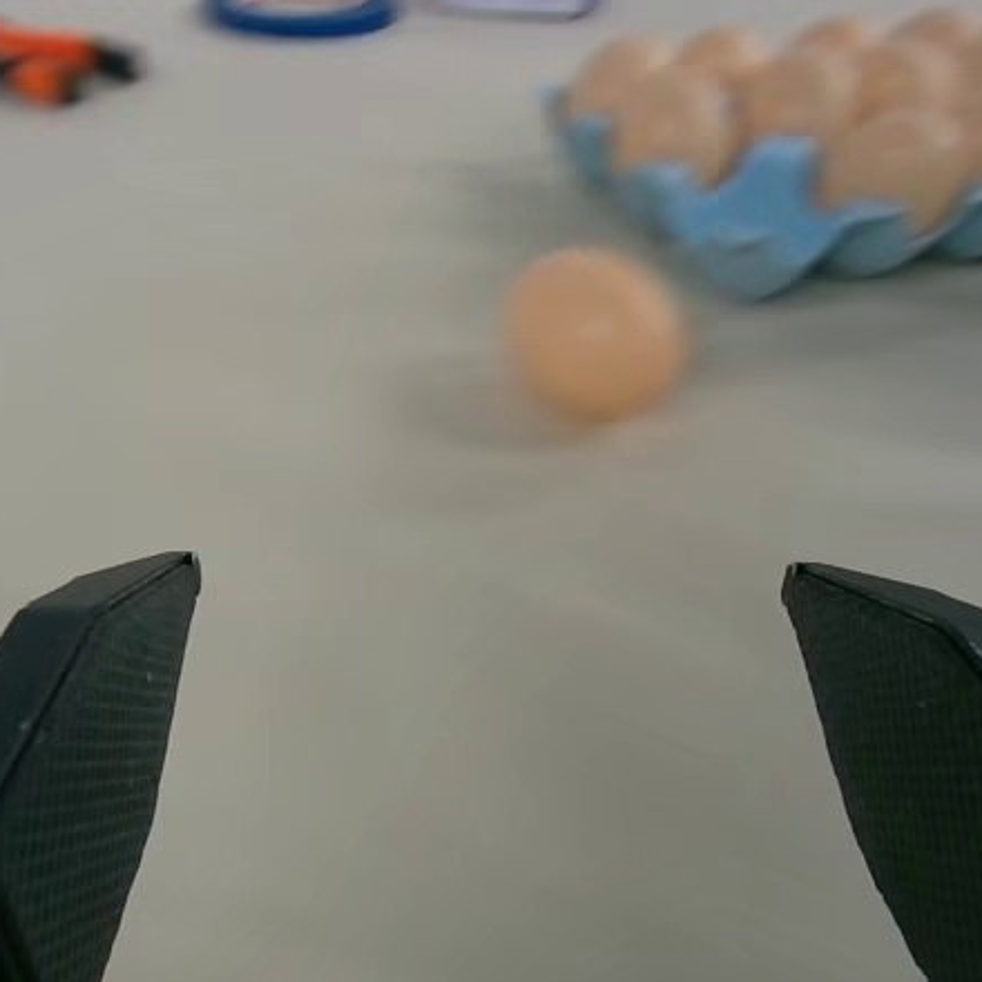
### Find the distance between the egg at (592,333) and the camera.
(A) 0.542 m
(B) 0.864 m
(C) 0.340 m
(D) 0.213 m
(D) 0.213 m

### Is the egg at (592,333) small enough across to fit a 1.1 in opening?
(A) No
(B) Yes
(A) No

